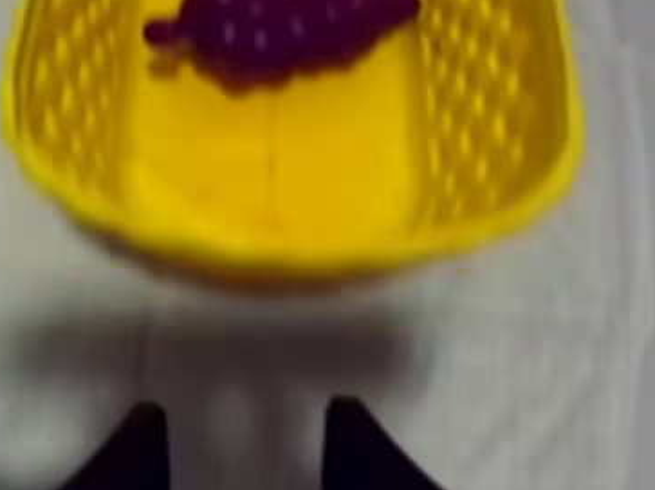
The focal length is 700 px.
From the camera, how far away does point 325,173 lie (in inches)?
11.97

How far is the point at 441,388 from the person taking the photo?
291mm

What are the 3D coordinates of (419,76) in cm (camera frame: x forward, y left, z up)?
(31.7, -4.3, 7.8)

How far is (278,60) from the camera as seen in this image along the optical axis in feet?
0.878

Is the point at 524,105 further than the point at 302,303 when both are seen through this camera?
No

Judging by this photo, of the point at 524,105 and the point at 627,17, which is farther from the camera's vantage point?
the point at 627,17

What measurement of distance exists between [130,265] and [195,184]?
4.4 cm

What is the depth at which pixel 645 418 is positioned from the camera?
0.308 meters

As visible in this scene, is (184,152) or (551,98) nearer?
(551,98)

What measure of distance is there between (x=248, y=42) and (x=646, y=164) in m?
0.220

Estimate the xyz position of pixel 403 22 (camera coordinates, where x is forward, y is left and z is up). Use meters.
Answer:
(0.300, -0.034, 0.099)

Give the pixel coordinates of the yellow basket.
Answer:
(280, 238)

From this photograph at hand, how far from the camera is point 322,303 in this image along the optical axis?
290mm

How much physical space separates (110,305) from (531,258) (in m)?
0.187

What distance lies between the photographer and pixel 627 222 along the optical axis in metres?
0.333

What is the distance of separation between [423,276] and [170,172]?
0.383 feet

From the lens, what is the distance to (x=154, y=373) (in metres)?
0.268

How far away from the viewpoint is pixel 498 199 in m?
0.232
